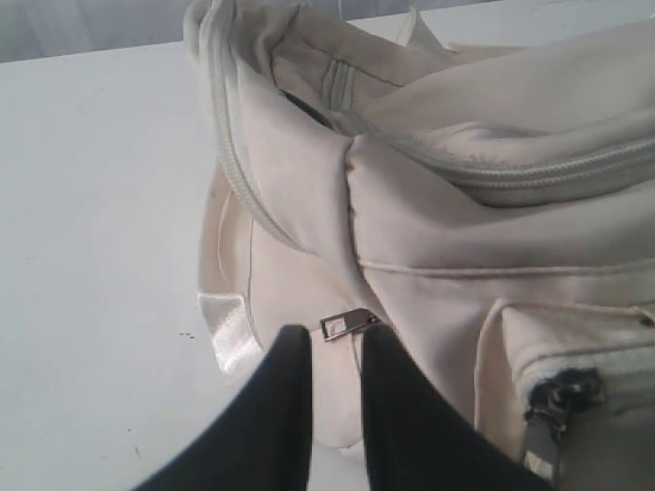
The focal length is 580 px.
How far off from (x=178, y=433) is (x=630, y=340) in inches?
8.34

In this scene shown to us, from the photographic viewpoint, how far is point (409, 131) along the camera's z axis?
26.5 cm

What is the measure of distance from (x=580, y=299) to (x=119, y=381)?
0.790ft

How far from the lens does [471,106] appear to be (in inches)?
11.34

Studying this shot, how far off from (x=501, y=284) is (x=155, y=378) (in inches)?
8.44

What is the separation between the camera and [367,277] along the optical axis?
168 millimetres

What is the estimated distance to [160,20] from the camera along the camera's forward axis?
707mm

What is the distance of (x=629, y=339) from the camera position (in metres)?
0.143

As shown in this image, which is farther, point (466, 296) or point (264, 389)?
point (466, 296)

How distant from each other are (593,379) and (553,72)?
0.199m

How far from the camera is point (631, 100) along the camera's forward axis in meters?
0.273

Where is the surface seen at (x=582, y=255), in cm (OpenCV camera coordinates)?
(6.5, 0.2, 15.1)

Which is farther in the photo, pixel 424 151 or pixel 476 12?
pixel 476 12

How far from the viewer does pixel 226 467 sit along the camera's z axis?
0.235 ft

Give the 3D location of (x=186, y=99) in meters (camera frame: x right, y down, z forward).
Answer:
(-0.137, -0.141, 0.561)

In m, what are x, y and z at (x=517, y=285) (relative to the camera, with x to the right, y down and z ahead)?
(0.049, 0.010, 0.153)

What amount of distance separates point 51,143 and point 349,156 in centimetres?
43.2

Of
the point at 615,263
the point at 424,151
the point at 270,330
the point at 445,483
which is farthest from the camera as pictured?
the point at 270,330

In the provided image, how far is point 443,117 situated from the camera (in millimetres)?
286

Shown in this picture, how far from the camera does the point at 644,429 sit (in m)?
0.144

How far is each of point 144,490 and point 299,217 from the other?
0.118 m

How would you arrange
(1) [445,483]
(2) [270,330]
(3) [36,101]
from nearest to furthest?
(1) [445,483] < (2) [270,330] < (3) [36,101]

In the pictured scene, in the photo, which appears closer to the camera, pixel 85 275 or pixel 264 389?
pixel 264 389
